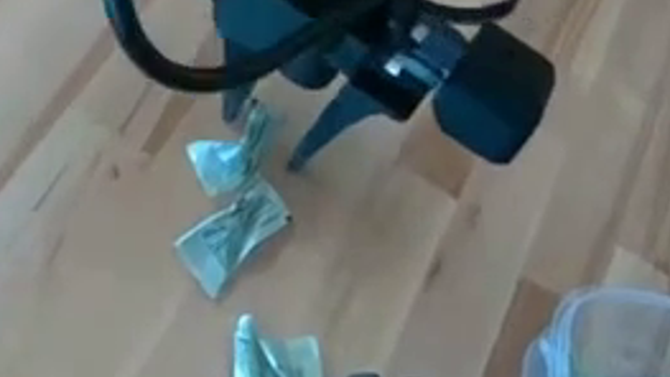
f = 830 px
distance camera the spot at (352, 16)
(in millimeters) 287 millimeters
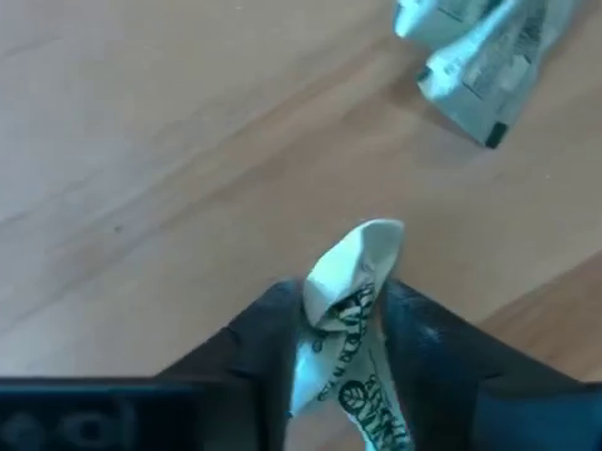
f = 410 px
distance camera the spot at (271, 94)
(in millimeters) 99 millimeters
